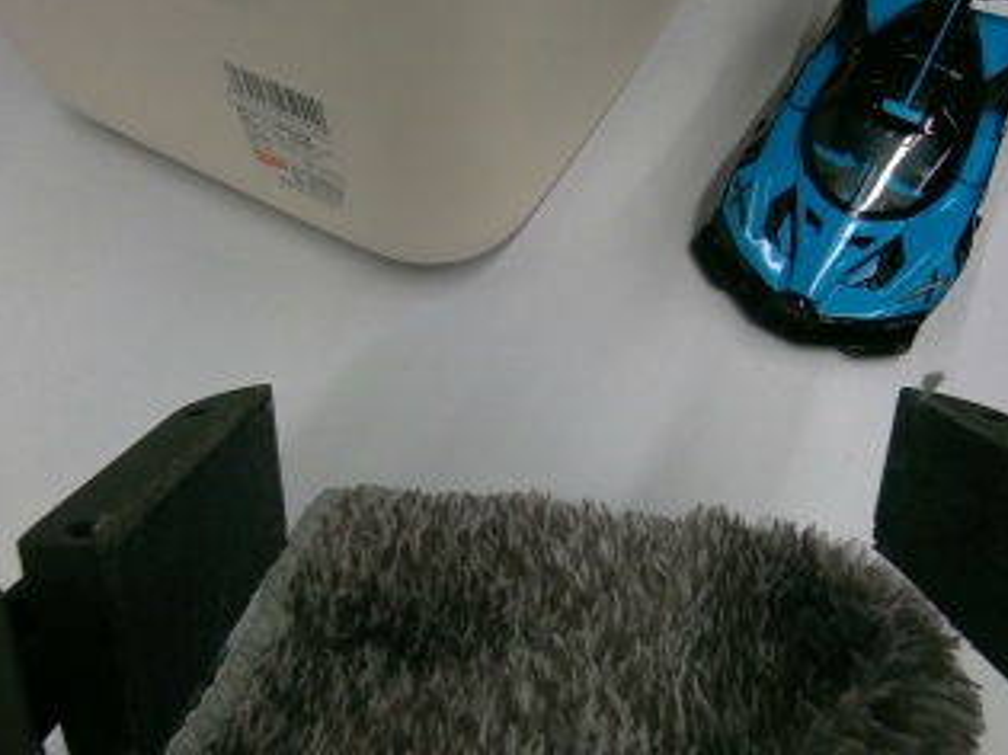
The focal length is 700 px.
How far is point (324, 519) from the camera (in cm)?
12.6
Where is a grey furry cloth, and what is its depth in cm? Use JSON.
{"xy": [468, 622], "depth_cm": 11.7}
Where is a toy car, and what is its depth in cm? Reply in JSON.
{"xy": [830, 241], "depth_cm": 18.9}
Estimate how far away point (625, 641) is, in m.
0.106
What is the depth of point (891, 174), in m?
0.196
